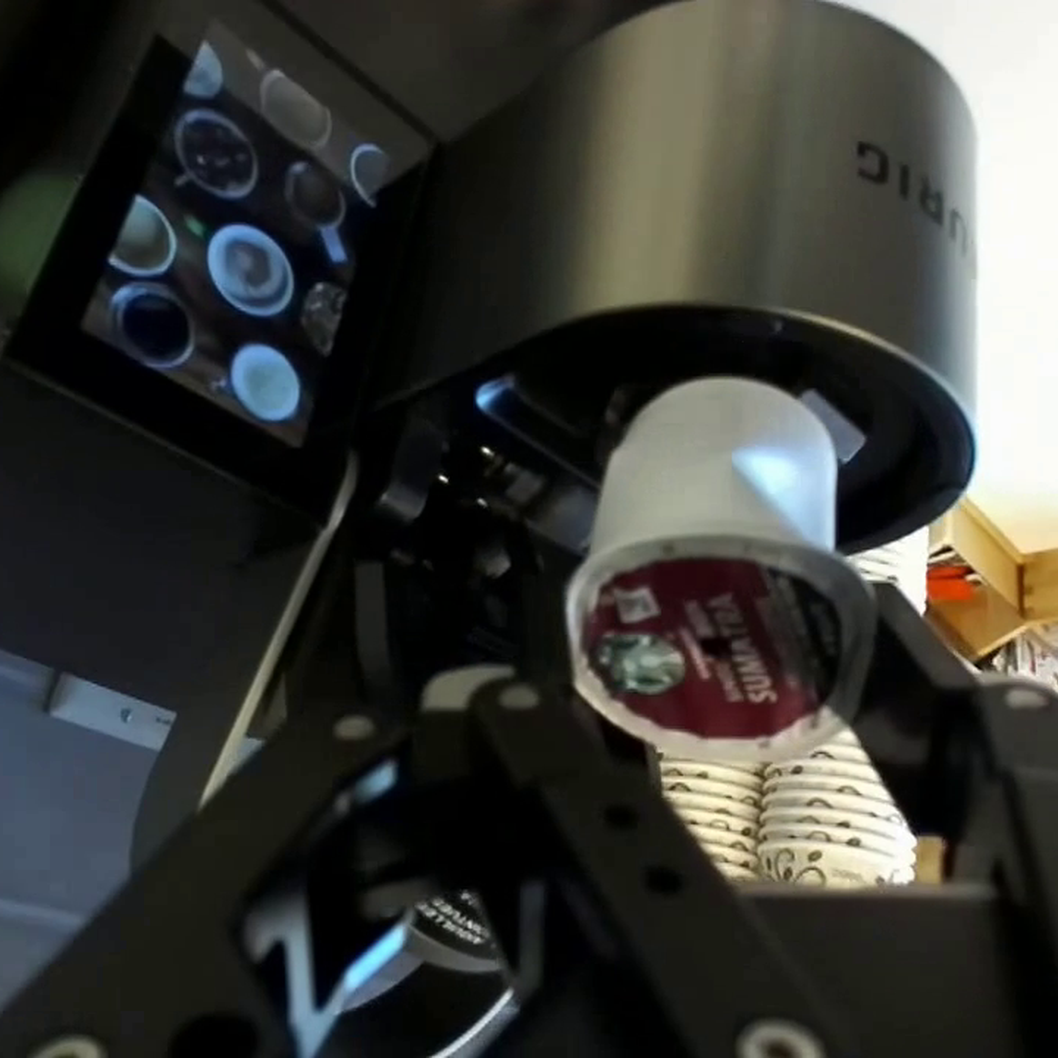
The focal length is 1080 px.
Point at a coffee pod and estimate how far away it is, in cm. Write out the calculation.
Pixel: (710, 485)
Endpoints: (718, 376), (718, 761)
Apparent size = 761 − 376 = 385 px
Real size ≈ 6.3 cm
Depth = focal length × real size / apparent size = 1080 × 6.3 / 385 = 17.7 cm
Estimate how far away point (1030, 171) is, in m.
0.531
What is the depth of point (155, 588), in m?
0.315
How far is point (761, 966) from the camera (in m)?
0.075
